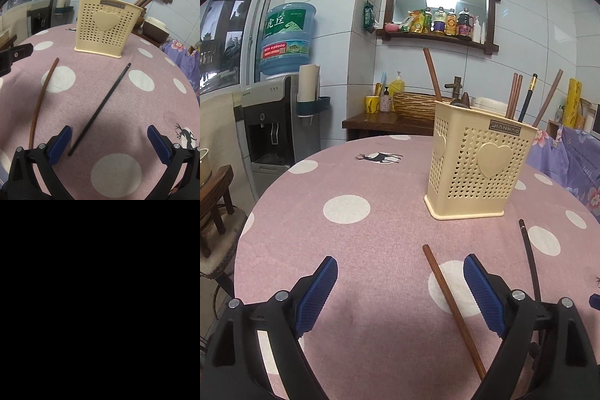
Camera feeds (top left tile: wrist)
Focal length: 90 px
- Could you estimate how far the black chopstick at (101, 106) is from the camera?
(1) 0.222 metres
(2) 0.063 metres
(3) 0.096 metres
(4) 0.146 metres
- 4
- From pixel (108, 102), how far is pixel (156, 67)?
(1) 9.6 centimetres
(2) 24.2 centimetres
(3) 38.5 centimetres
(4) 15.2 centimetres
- 2
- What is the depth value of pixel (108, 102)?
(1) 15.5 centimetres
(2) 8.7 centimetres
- 1
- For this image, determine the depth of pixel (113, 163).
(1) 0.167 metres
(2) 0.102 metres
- 2
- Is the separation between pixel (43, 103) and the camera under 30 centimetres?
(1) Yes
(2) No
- 1
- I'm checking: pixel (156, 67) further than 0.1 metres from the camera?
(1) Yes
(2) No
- 1
